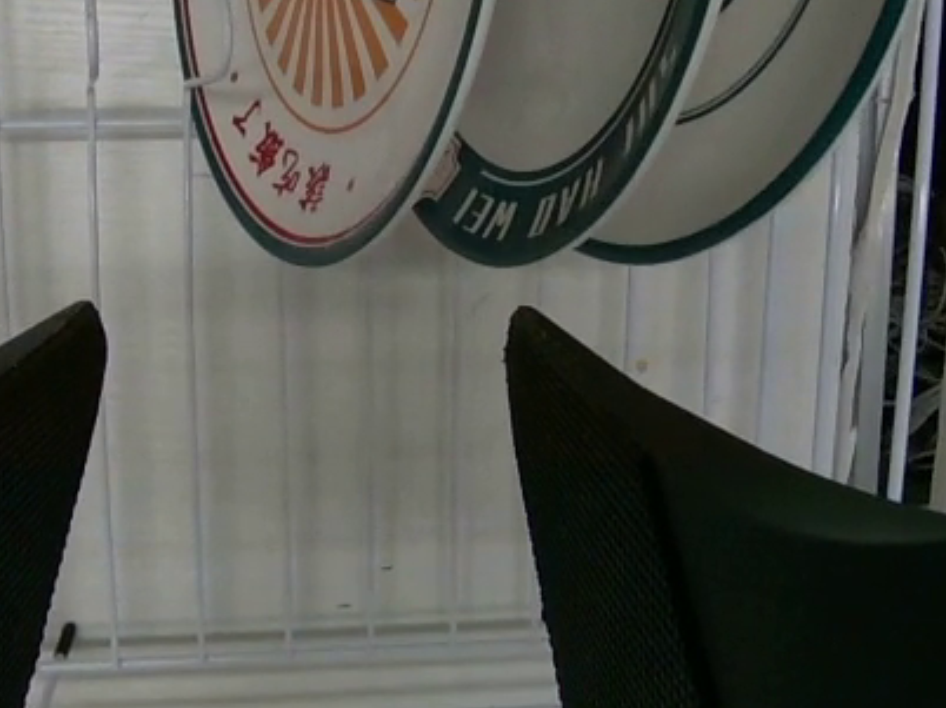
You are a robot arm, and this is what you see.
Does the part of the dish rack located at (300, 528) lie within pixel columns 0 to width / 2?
Yes.
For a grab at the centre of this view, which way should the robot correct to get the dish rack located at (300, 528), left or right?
Left.
